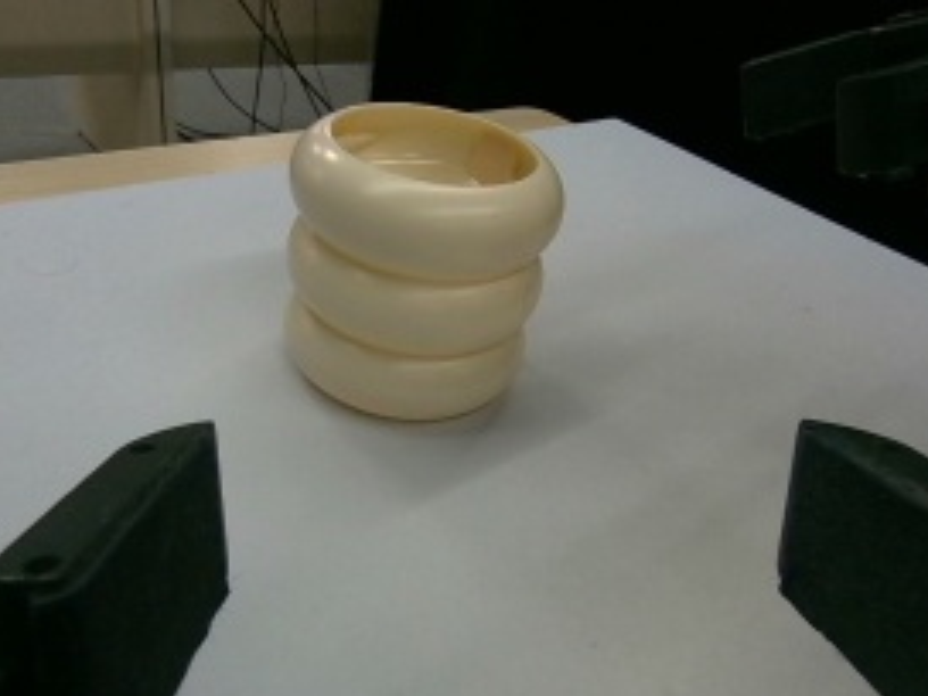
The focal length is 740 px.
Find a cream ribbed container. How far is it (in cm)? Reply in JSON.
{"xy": [424, 189], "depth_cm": 25.0}
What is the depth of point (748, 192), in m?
0.608
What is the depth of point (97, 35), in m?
1.373
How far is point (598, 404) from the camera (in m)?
0.344
